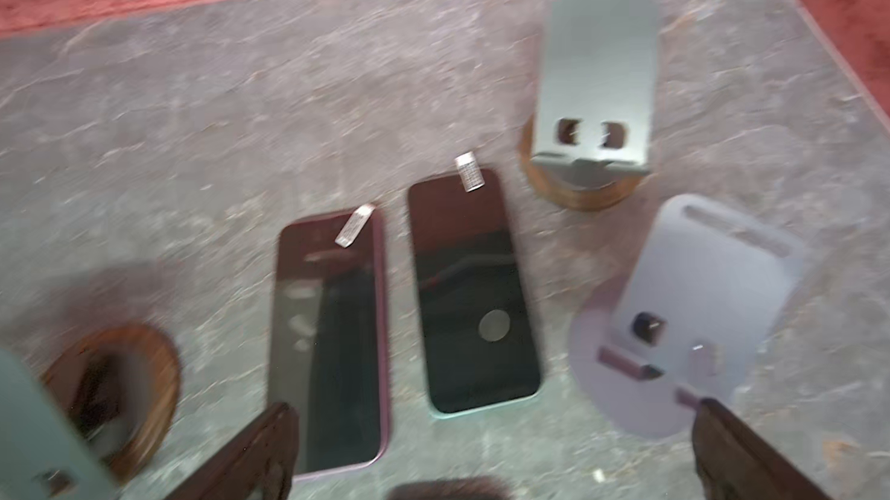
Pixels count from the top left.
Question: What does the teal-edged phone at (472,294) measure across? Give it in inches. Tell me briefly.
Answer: Width-wise, the teal-edged phone at (472,294) comes in at 2.7 inches.

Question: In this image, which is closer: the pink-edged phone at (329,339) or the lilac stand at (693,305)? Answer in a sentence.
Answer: In the comparison between the pink-edged phone at (329,339) and the lilac stand at (693,305), the closer to the camera is the lilac stand.

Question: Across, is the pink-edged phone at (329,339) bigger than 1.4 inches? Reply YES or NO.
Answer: YES.

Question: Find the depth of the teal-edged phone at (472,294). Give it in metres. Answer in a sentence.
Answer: Seen from the camera, the teal-edged phone at (472,294) lies at a depth of 0.263 metres.

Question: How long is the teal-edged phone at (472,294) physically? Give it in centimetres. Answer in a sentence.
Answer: Physically, the teal-edged phone at (472,294) is about 14.5 centimetres in length.

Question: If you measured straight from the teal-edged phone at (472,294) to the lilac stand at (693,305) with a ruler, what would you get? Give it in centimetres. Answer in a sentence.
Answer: The lilac stand at (693,305) lies at a distance from the teal-edged phone at (472,294) of about 13.0 centimetres.

